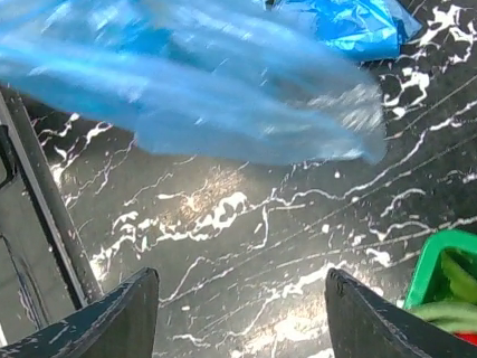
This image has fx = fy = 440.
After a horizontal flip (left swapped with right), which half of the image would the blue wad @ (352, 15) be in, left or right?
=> left
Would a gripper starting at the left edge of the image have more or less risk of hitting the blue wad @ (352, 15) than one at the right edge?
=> less
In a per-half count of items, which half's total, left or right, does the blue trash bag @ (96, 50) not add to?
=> right
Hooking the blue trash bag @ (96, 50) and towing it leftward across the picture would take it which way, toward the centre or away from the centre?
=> away from the centre
